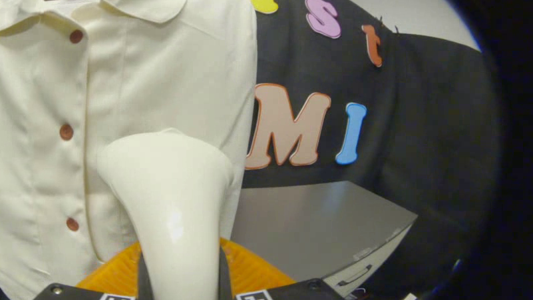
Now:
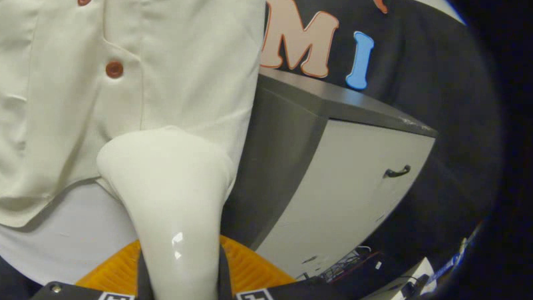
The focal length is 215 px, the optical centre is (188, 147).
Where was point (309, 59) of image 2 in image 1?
[298, 150]
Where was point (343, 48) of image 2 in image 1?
[333, 126]
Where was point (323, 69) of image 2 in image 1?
[312, 155]
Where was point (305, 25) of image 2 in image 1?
[295, 115]
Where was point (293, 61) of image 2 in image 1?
[281, 156]
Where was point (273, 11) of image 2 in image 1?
[263, 107]
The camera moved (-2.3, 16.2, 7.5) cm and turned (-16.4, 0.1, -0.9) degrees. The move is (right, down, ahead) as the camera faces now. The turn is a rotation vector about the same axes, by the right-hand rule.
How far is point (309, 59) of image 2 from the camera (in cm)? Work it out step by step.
Match in image 1: (298, 150)
Lens distortion: too large to triangulate
Estimated depth ≈ 58.2 cm
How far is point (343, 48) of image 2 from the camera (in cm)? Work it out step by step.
Match in image 1: (333, 126)
Lens distortion: too large to triangulate
Estimated depth ≈ 55.8 cm
